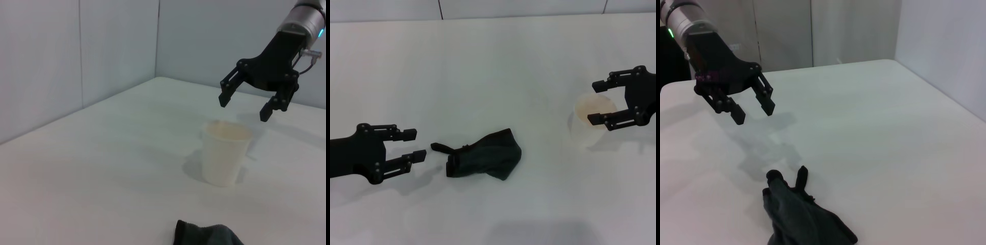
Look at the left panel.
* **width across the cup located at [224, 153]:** 6.5 centimeters
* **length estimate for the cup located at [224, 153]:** 9.9 centimeters
